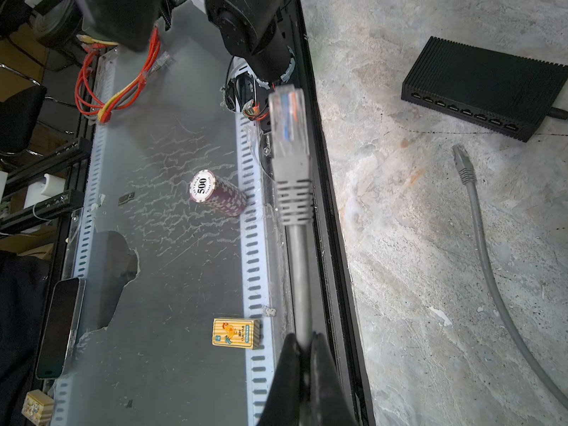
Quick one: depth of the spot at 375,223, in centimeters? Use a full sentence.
The range from the camera to the spot at 375,223 is 27.6 centimeters.
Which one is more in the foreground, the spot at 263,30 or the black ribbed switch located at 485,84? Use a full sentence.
Comparing the spot at 263,30 and the black ribbed switch located at 485,84, the smaller distance from the camera belongs to the black ribbed switch located at 485,84.
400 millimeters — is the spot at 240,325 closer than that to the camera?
yes
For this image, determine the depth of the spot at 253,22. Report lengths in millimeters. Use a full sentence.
The camera sees the spot at 253,22 at a depth of 273 millimeters.
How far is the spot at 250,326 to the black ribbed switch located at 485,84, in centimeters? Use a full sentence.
In the real scene, the spot at 250,326 and the black ribbed switch located at 485,84 are separated by 36.3 centimeters, point to point.
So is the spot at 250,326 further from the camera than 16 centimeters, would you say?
yes
